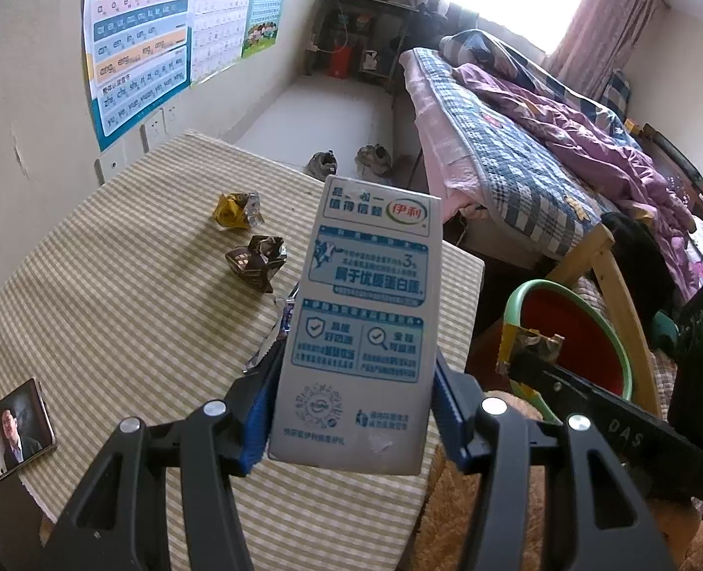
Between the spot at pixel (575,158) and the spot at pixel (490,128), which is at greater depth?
The spot at pixel (575,158)

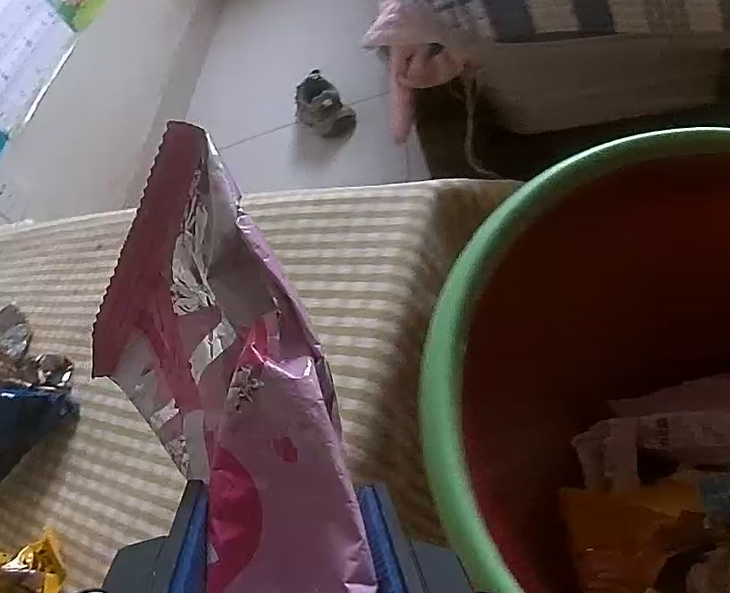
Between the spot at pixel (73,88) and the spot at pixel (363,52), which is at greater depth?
The spot at pixel (363,52)

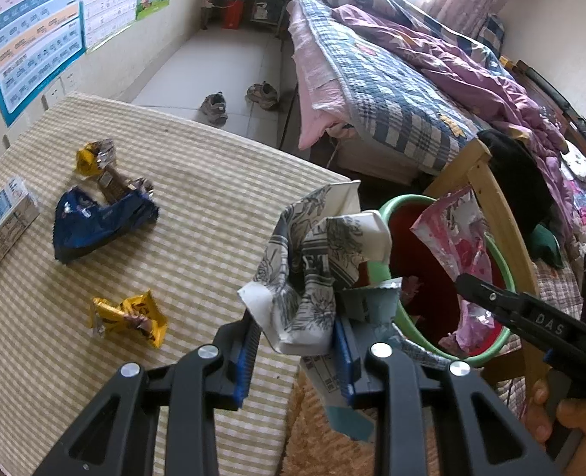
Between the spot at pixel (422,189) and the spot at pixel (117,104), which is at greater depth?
The spot at pixel (422,189)

